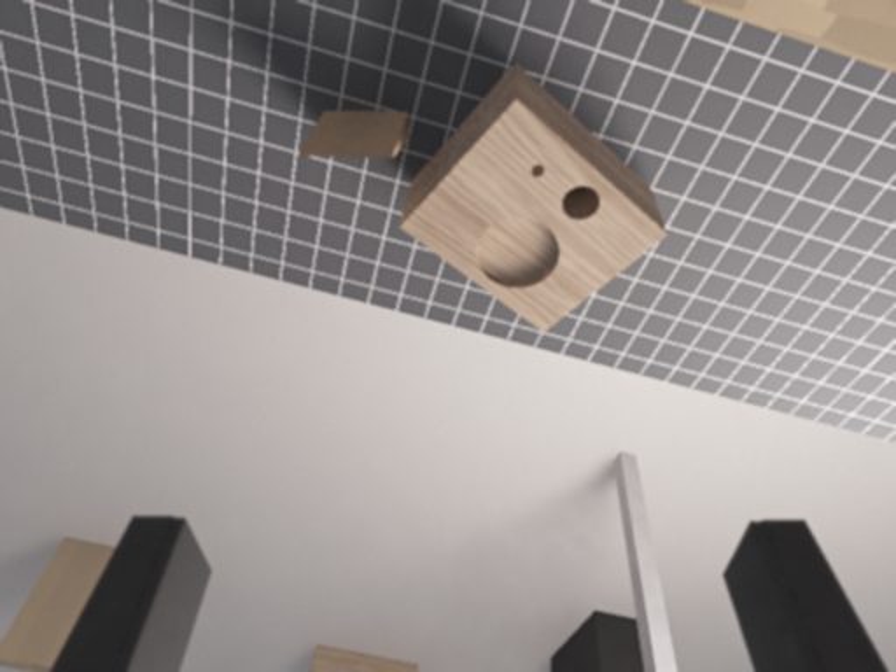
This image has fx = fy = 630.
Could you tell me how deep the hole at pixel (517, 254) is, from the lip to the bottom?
approx. 7 millimeters
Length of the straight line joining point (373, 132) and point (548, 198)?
approx. 100 millimeters
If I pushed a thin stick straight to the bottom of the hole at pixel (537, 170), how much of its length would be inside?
approx. 5 millimeters
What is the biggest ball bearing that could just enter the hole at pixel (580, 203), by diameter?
approx. 20 millimeters
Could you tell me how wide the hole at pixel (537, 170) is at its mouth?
approx. 7 millimeters
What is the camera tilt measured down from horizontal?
approx. 49°
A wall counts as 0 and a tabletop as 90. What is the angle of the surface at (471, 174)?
approx. 90°
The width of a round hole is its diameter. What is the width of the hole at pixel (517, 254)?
approx. 47 millimeters
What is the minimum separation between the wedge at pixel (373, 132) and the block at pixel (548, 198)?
approx. 18 millimeters
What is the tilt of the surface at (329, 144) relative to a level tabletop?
approx. 90°
